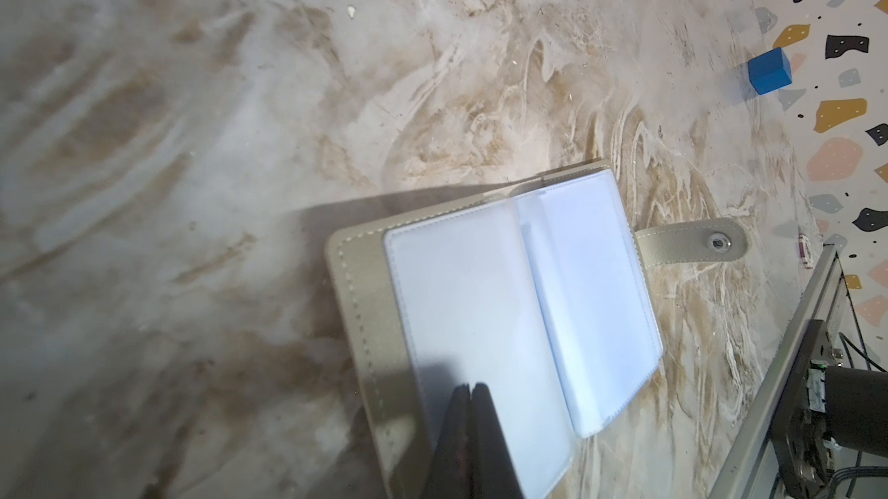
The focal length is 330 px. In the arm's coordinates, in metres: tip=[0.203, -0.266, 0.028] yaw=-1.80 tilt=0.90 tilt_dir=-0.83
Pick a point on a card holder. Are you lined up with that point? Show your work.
Card holder: pixel (360, 306)
Where the gripper would land if lowered vertically: (431, 395)
Offset right in the picture ≈ -0.030 m
Offset up in the picture ≈ 0.026 m
Picture right, in the arm's axes = (cos(yaw), sin(yaw)) = (cos(-1.80), sin(-1.80)) = (-0.227, -0.974)
Picture up, in the arm's axes = (-sin(yaw), cos(yaw)) = (0.974, -0.227)
Move = offset right * picture right + offset up * picture up = -0.030 * (-0.227, -0.974) + 0.026 * (0.974, -0.227) = (0.032, 0.023) m
Target = tip + move = (0.203, -0.266) + (0.032, 0.023) = (0.235, -0.243) m
Length of the move = sqrt(0.032^2 + 0.023^2) = 0.039 m
Lined up (within 0.02 m)? 0.039 >= 0.02, so no
